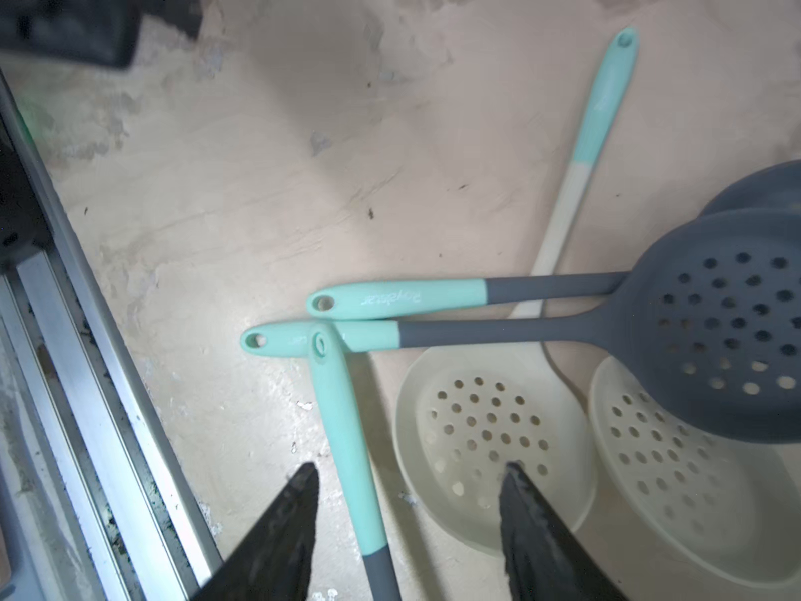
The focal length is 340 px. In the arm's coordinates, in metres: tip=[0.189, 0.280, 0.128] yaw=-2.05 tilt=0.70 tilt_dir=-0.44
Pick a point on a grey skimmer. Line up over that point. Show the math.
Grey skimmer: at (347, 442)
Spot straight below the gripper: (416, 442)
Error right in the image ≈ -0.038 m
Error up in the image ≈ -0.001 m
Image right, in the arm's axes = (cos(yaw), sin(yaw)) = (cos(-2.05), sin(-2.05)) = (-0.461, -0.887)
Image up, in the arm's axes = (-sin(yaw), cos(yaw)) = (0.887, -0.461)
Move = error right × image right + error up × image up = -0.038 × (-0.461, -0.887) + (-0.001) × (0.887, -0.461) = (0.017, 0.034) m
Target = tip + move = (0.189, 0.280) + (0.017, 0.034) = (0.206, 0.314) m
Distance to move = √(0.017² + 0.034²) = 0.038 m
Lined up already (within 0.02 m)? 0.038 ≥ 0.02, so no
